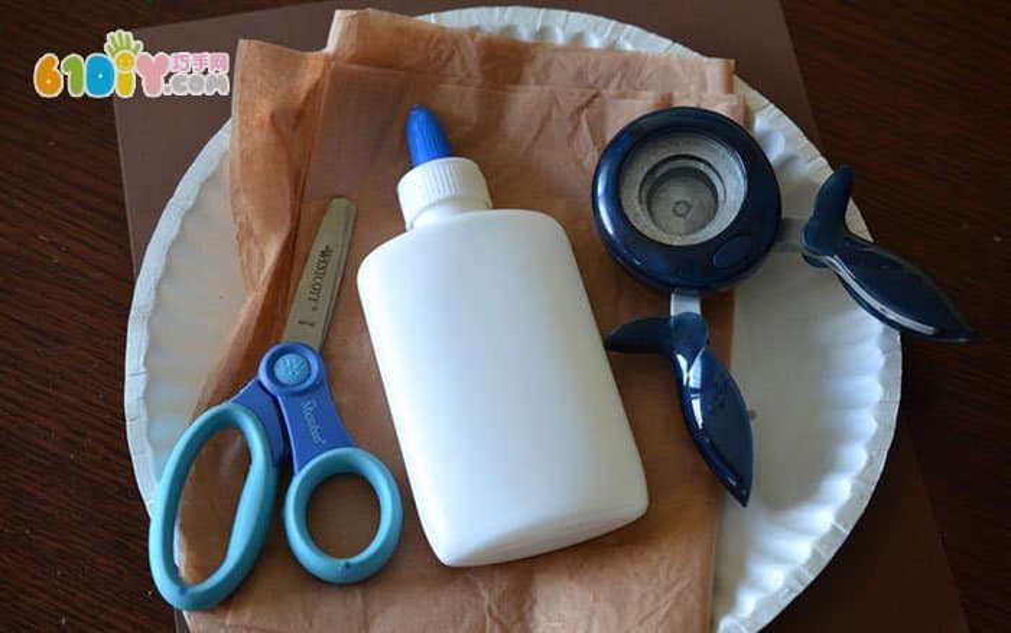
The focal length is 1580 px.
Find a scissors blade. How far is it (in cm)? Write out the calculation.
Location: (321, 276)
Opposite edges: (301, 341), (345, 198)
Apparent size = √((345 - 301)² + (341 - 198)²) = 150 px
Physical size ≈ 4.6 cm
Distance from the camera = focal length · physical size / apparent size = 1580 · 4.6 / 150 = 48.5 cm
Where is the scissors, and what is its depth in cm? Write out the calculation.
Location: (272, 447)
Opposite edges: (217, 603), (353, 204)
Apparent size = √((353 - 217)² + (603 - 204)²) = 422 px
Physical size ≈ 12.2 cm
Distance from the camera = focal length · physical size / apparent size = 1580 · 12.2 / 422 = 45.7 cm
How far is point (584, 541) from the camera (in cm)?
46.5
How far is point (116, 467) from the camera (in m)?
0.507
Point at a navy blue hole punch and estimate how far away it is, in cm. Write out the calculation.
Location: (719, 240)
Opposite edges: (615, 136), (939, 338)
Apparent size = √((939 - 615)² + (338 - 136)²) = 382 px
Physical size ≈ 11.5 cm
Distance from the camera = focal length · physical size / apparent size = 1580 · 11.5 / 382 = 47.6 cm
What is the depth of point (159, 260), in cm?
49.1
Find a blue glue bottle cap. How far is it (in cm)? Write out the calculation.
Location: (436, 175)
Opposite edges: (415, 106), (449, 216)
Apparent size = √((449 - 415)² + (216 - 106)²) = 115 px
Physical size ≈ 3.5 cm
Distance from the camera = focal length · physical size / apparent size = 1580 · 3.5 / 115 = 48.1 cm
